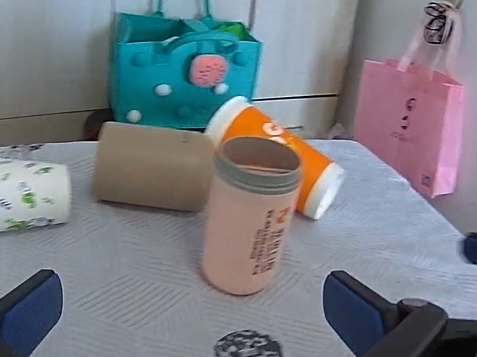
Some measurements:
[request] If the photo were rotated 180 degrees, which side of the tan cup at [159, 167] would the orange cup at [238, 117] be on, left or right?
[reply] left
[request] Would it be a mistake to describe the tan cup at [159, 167] as being to the right of the orange cup at [238, 117] in this photo?
[reply] yes
[request] Viewed in portrait after a clockwise quarter-turn, does the pink bag at [411, 106] lie toward the top or bottom?
[reply] bottom
